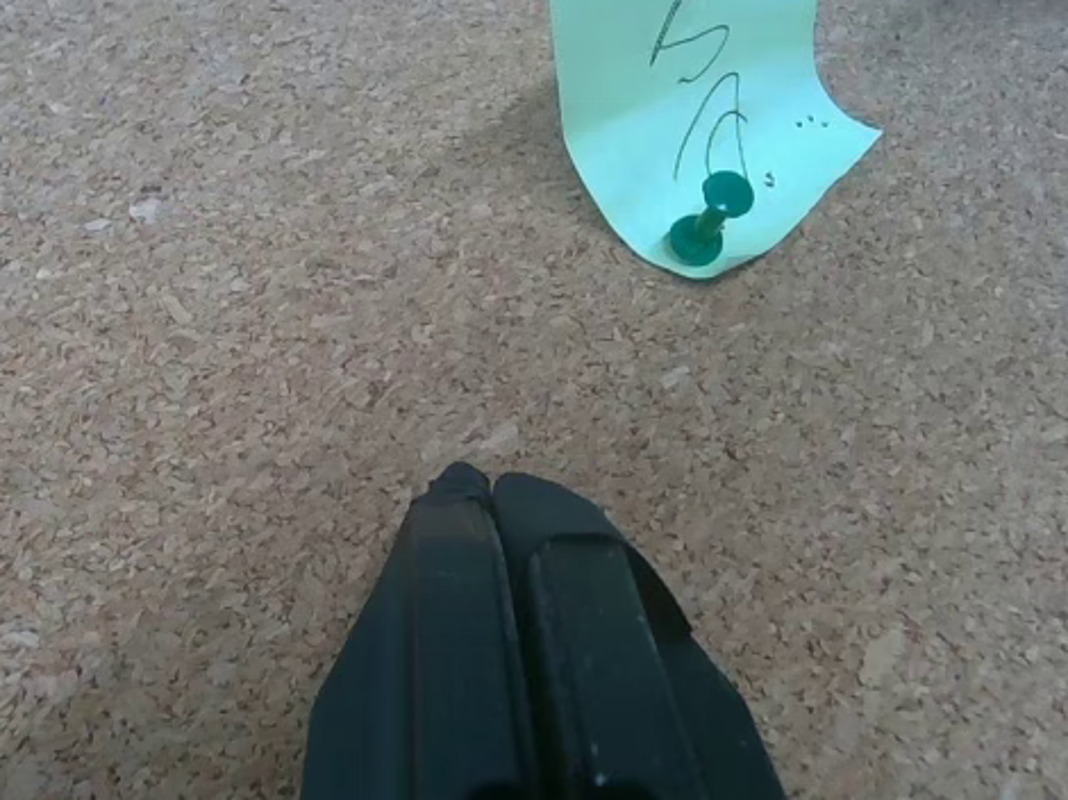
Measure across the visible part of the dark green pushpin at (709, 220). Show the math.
Real size ~ 1.4 cm
Opposite edges: (681, 261), (741, 176)
Size in pixels = sqrt((741 - 681)**2 + (261 - 176)**2) = 104 px
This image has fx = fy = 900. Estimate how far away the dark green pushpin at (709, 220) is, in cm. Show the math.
Distance = focal length * real size / size in pixels = 900 * 1.4 / 104 = 12.1 cm
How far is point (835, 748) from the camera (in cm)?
9.3
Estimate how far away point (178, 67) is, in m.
0.143
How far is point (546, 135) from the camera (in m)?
0.139
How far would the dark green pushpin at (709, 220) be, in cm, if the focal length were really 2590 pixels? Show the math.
Distance = focal length * real size / size in pixels = 2590 * 1.4 / 104 = 34.9 cm
